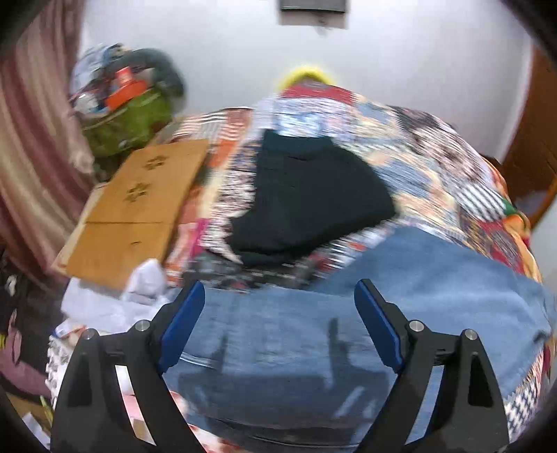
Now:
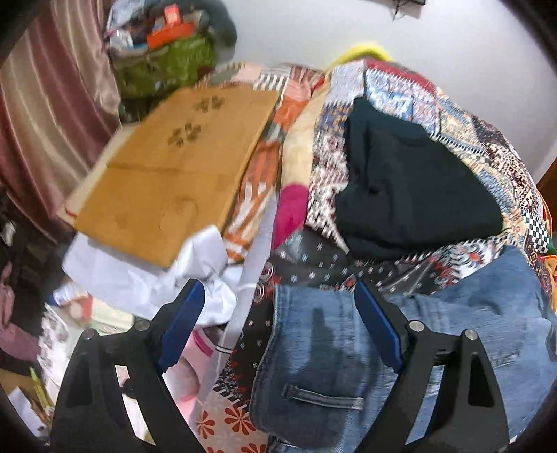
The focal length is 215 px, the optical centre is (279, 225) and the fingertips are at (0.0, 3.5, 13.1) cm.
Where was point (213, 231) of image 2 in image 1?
[151, 262]
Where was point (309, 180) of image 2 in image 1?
[210, 214]
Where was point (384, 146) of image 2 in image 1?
[274, 169]
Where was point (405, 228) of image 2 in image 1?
[279, 235]
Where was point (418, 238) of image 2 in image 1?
[295, 241]
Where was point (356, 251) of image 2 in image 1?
[248, 261]
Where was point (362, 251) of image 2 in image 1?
[253, 261]
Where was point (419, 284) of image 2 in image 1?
[301, 280]
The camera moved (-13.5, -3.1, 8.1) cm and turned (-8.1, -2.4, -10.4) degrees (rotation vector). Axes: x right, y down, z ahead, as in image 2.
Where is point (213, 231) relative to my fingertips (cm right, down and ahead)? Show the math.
Same point in image 1: (151, 262)
Lens distortion: too large to triangulate
Estimated depth ≈ 26.5 cm
Right of the camera ≈ -8.5 cm
Down from the camera ≈ 0.7 cm
From the fingertips = (right, down, depth) - fingertips = (-8.5, 0.7, 26.5) - (0.0, 3.5, 13.1) = (-8.5, -2.8, 13.4) cm
Between the fingers? no
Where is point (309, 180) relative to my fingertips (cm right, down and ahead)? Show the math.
Same point in image 1: (210, 214)
Lens distortion: small
Corrected for the turn = (210, 214) rotated by (8.1, 2.4, 10.4) degrees = (224, 172)
Disparity in x = 224 - 309 = -85 px
Pixels from centre = 224 - 279 = -55 px
Depth = (focal length * move right - pixels from centre * move ahead) / disparity = (215 * (-13.5) - (-55) * 8.1) / (-85) = (-2902.5 - (-445.5)) / (-85) = -2457 / (-85) = 28.9 cm
Right of the camera ≈ 4.1 cm
Down from the camera ≈ -6.2 cm
From the fingertips = (right, down, depth) - fingertips = (4.1, -6.2, 28.9) - (0.0, 3.5, 13.1) = (4.1, -9.7, 15.8) cm
Between the fingers? no
